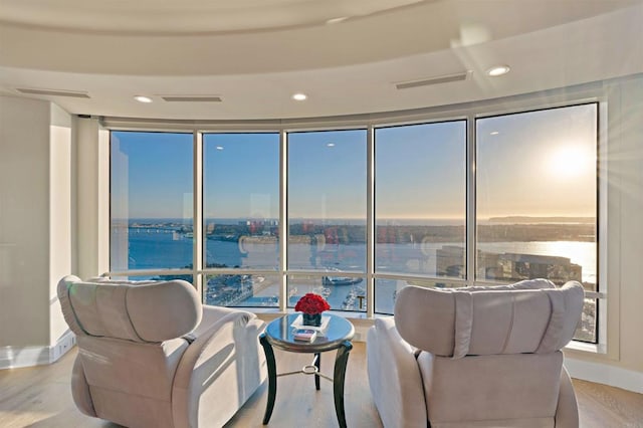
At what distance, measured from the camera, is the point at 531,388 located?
5.51 feet

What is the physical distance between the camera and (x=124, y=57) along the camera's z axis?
2.55 m

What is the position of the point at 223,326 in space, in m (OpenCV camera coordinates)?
(-0.67, 0.76, 2.14)

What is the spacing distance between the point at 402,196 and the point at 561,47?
202 cm

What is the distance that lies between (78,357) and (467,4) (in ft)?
11.5

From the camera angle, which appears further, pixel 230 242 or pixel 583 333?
pixel 230 242

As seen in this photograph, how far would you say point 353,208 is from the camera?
4.04 m

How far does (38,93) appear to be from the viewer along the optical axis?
3.05 m

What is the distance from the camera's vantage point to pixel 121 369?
195cm

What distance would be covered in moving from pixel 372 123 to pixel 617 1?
90.6 inches

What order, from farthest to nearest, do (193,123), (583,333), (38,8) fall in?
(193,123), (583,333), (38,8)

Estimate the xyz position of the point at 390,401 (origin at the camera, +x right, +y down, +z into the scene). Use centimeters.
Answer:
(41, 112, 187)

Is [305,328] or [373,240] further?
[373,240]

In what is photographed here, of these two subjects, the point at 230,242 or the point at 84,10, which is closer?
the point at 84,10

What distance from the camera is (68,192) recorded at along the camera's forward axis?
11.7 ft

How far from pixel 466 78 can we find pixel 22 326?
4871 mm

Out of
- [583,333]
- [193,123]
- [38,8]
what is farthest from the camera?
[193,123]

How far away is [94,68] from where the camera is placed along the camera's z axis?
2557 millimetres

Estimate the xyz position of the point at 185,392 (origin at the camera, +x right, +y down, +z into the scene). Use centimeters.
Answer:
(-80, 104, 183)

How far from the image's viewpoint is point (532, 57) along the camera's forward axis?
2.30 metres

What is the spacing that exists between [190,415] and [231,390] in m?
0.39

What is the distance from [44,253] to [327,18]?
3.56 meters

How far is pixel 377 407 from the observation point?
92.4 inches
